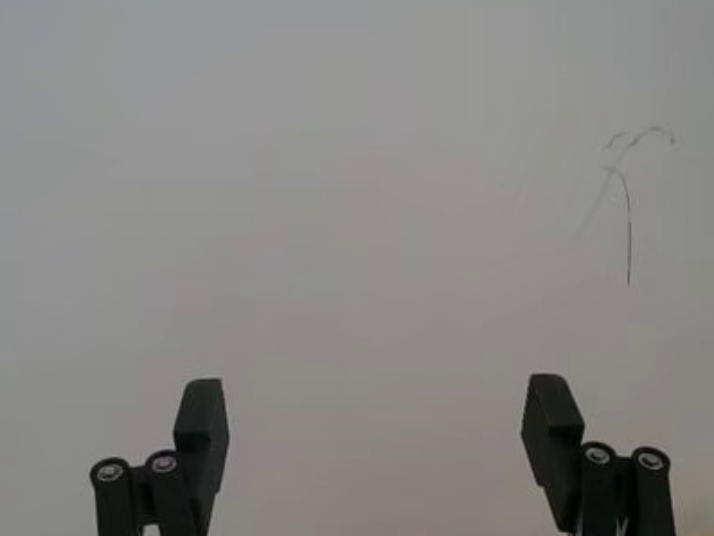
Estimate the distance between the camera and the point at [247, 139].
47.3 cm
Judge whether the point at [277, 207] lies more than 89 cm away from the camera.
no
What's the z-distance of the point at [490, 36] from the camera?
58.9 cm
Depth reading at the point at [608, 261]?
65.7 cm
